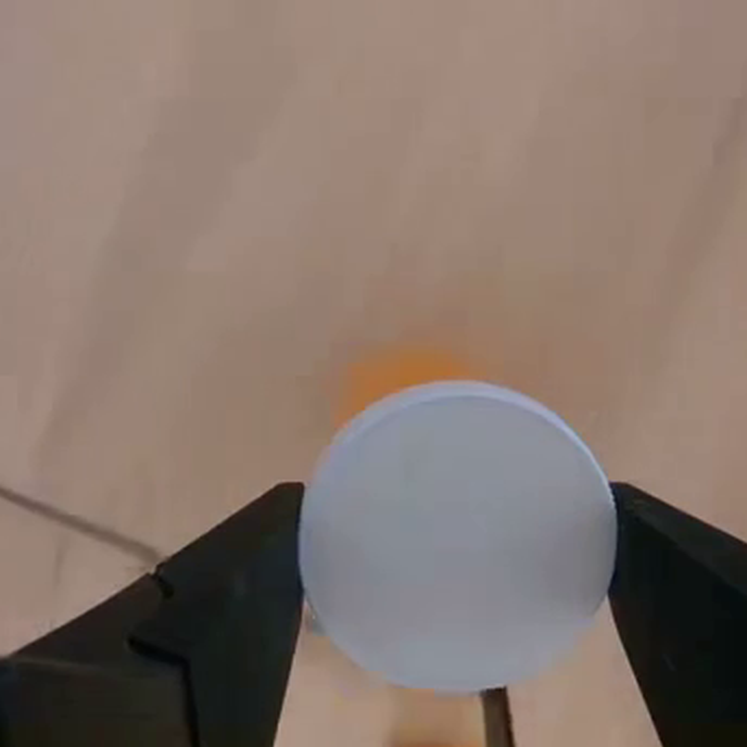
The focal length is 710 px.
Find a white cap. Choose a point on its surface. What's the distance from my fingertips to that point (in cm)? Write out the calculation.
Where the fingertips would meet: pixel (463, 509), depth ≈ 10.9 cm
White cap: pixel (459, 511), depth ≈ 9.2 cm
Forward = object depth - fingertip depth = 9.2 - 10.9 = -1.7 cm
Right of the fingertips ≈ -0.2 cm
Down from the fingertips ≈ -0.2 cm
Straight-line distance = sqrt(forward^2 + right^2 + down^2) = sqrt((-1.7)^2 + (-0.2)^2 + (-0.2)^2) = 1.7 cm
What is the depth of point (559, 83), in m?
0.194
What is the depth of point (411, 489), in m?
0.092
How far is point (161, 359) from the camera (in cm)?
20.8
